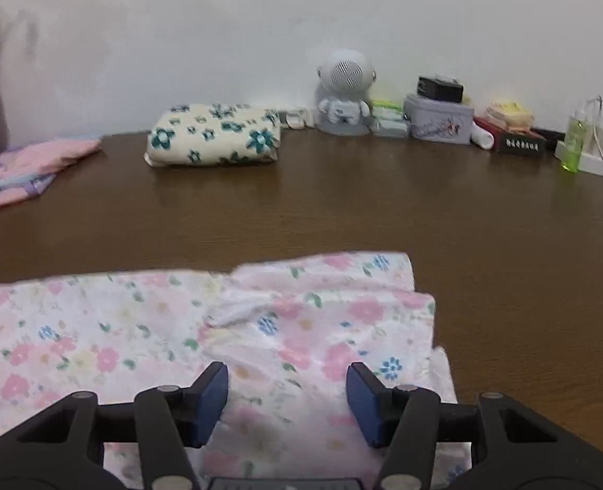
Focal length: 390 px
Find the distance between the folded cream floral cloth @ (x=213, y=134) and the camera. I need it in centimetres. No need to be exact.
42 centimetres
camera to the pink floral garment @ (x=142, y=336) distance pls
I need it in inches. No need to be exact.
7 inches
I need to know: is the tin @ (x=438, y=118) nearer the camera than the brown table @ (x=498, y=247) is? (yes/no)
no
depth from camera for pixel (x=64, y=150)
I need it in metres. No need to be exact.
0.46 metres
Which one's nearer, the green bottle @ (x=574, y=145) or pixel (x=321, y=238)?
pixel (x=321, y=238)
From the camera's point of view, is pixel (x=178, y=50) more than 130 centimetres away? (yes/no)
no
